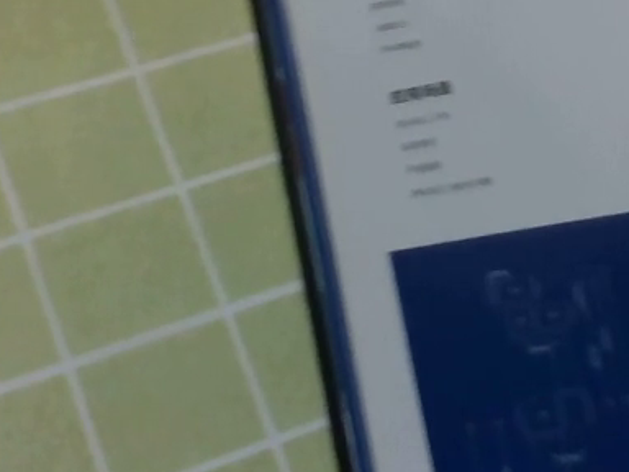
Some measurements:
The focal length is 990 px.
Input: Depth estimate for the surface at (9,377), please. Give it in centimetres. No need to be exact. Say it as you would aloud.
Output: Thirty-three centimetres
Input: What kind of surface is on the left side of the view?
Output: A green surface with white grid lines
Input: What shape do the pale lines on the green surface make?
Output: They cross to form a grid of squares.
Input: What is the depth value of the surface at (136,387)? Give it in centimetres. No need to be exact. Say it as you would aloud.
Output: Thirty-three centimetres
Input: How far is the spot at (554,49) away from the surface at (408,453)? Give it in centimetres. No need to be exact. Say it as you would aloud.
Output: Fifteen centimetres
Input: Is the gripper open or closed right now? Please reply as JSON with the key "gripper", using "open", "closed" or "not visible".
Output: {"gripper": "not visible"}
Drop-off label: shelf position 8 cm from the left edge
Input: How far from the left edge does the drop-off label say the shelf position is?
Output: 8 cm
